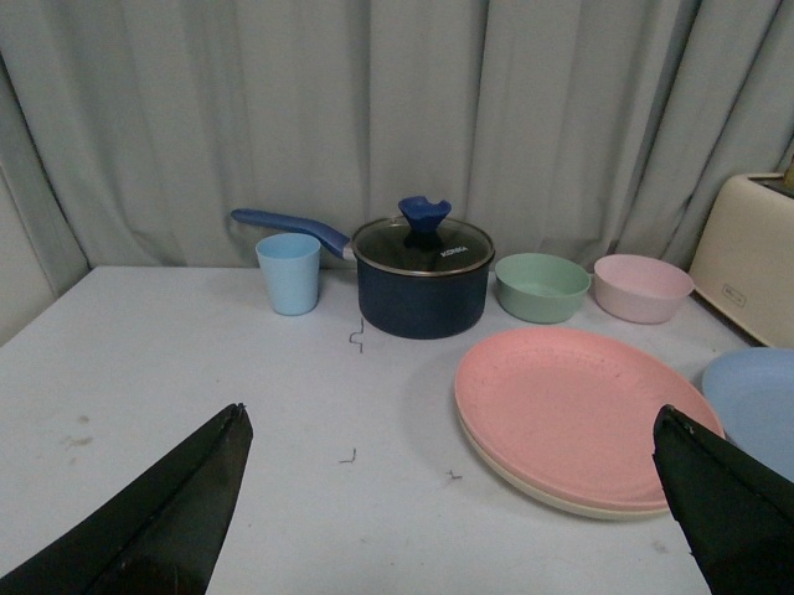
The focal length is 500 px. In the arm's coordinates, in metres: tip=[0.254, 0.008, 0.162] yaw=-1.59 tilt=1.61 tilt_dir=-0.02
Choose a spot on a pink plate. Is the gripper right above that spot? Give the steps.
Pink plate: pixel (577, 410)
Where the gripper would land: below the picture
Offset right in the picture ≈ 0.171 m
Offset up in the picture ≈ 0.282 m
Picture right, in the arm's axes = (cos(yaw), sin(yaw)) = (cos(-1.59), sin(-1.59)) = (-0.019, -1.000)
Picture up, in the arm's axes = (-sin(yaw), cos(yaw)) = (1.000, -0.019)
Move = offset right × picture right + offset up × picture up = 0.171 × (-0.019, -1.000) + 0.282 × (1.000, -0.019) = (0.279, -0.176) m
New position = tip + move = (0.254, 0.008) + (0.279, -0.176) = (0.533, -0.168) m
Length of the move = √(0.279² + (-0.176)²) = 0.330 m
Lined up (within 0.02 m)? 0.330 ≥ 0.02, so no
